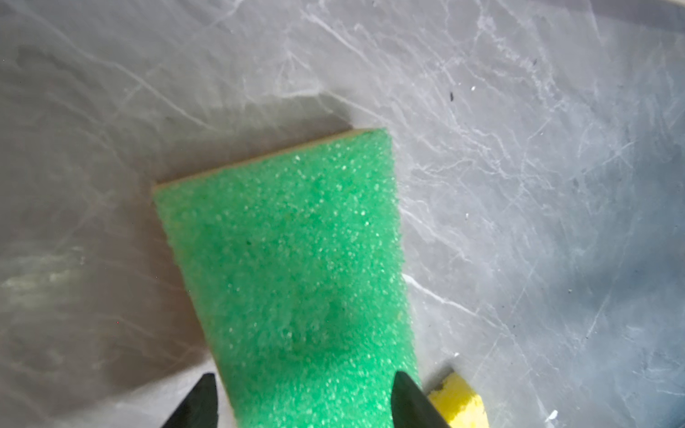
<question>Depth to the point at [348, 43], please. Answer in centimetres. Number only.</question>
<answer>10.7</answer>
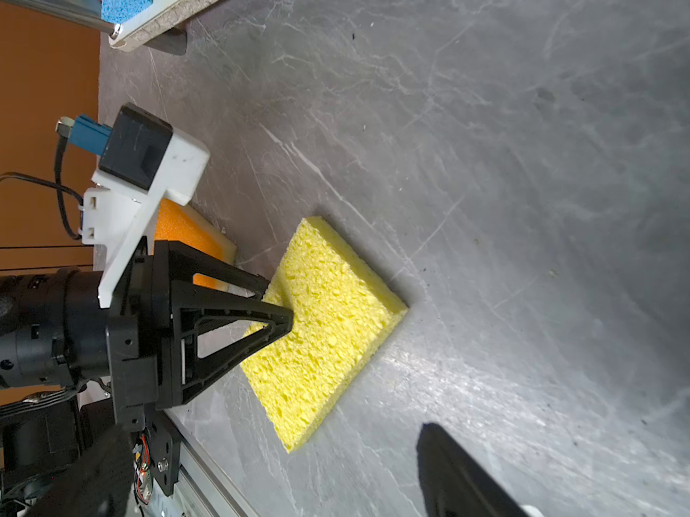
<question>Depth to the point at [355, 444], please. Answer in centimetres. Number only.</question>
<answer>22.1</answer>
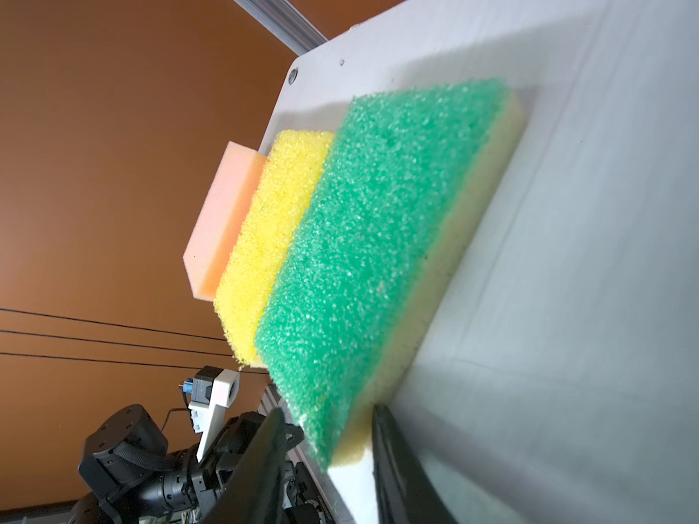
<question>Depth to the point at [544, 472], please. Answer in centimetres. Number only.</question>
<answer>6.9</answer>
